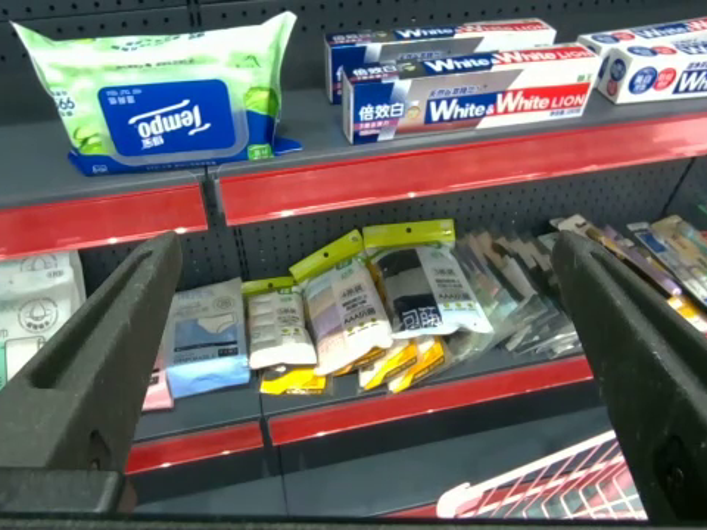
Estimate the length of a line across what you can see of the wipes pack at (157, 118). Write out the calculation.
Real size ≈ 10.1 cm
Endpoints: (154, 36), (159, 168)
Apparent size = sqrt((159 - 154)^2 + (168 - 36)^2) = 132 px
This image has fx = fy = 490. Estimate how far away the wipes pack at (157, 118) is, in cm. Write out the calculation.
Depth = focal length * real size / apparent size = 490 * 10.1 / 132 = 37.5 cm
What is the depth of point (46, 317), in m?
0.700
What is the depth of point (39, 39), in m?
0.348
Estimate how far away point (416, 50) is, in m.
0.467
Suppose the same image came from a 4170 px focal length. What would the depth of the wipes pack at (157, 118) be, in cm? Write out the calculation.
Depth = focal length * real size / apparent size = 4170 * 10.1 / 132 = 319.1 cm
